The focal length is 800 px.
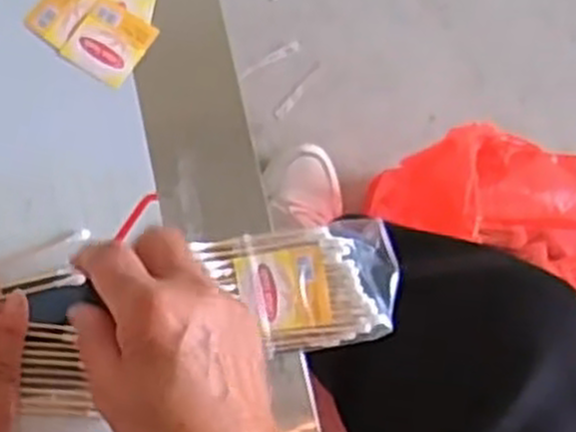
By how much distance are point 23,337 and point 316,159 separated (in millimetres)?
564

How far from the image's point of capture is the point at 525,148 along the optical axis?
844mm

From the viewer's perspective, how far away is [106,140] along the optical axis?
433 mm

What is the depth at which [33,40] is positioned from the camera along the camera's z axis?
439mm

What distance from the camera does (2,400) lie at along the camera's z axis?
36.3 centimetres

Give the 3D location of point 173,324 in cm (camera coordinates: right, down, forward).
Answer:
(-4.6, 4.4, 32.5)

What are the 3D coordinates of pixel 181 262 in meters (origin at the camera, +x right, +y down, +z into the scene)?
(-0.047, 0.021, 0.354)

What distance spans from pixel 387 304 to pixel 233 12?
635 millimetres

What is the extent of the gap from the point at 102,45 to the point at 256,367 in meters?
0.206

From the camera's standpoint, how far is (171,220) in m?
0.429

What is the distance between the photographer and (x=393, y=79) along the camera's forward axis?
1.013 meters

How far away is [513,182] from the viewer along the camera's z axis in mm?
796

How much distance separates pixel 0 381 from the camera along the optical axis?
1.205 feet

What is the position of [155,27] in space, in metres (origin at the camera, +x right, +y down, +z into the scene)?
(-0.076, -0.106, 0.457)

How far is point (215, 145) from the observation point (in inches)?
17.63
